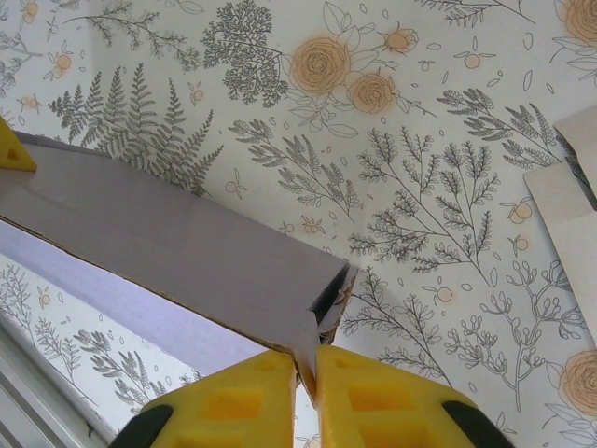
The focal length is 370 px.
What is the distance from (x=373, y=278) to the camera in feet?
0.780

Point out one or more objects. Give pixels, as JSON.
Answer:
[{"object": "box", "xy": [176, 242]}]

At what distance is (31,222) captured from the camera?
124 millimetres

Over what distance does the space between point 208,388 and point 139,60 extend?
0.284m

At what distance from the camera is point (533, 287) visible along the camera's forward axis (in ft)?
0.716

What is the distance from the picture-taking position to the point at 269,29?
25.8 centimetres

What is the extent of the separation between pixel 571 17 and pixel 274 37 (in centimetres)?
18.7

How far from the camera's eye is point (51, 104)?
0.295m

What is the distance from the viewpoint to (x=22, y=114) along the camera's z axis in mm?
301

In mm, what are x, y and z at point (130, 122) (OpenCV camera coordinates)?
(-132, -78, 279)

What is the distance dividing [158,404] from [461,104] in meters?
0.235

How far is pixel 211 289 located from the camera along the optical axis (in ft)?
0.392

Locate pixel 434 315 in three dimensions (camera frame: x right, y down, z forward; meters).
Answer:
(0.084, 0.058, 0.229)

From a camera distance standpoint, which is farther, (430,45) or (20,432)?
(20,432)

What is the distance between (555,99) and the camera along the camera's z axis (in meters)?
0.219

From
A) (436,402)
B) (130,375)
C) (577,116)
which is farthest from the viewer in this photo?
(130,375)

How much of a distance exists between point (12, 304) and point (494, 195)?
375 millimetres

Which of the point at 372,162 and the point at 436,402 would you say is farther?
the point at 372,162
